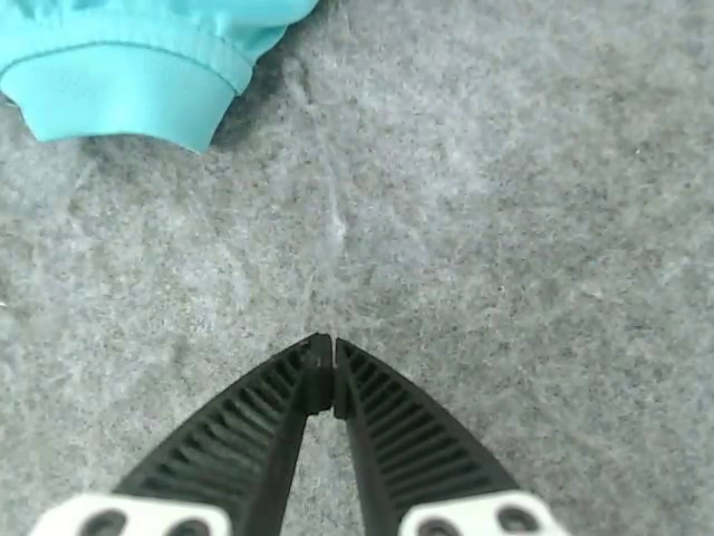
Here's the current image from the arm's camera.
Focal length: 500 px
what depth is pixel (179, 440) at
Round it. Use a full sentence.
Measured from the camera, pixel (179, 440) is 3 in away.
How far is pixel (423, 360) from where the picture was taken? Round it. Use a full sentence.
Seen from the camera, pixel (423, 360) lies at a depth of 5 in.
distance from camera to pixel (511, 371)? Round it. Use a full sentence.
As far as I can tell, pixel (511, 371) is 5 in from the camera.
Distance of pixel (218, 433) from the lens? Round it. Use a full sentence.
The z-distance from the camera to pixel (218, 433) is 4 in.
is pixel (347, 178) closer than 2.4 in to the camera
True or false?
False.
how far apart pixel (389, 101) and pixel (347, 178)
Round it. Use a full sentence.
The real-world distance between pixel (389, 101) and pixel (347, 178) is approximately 1 in.
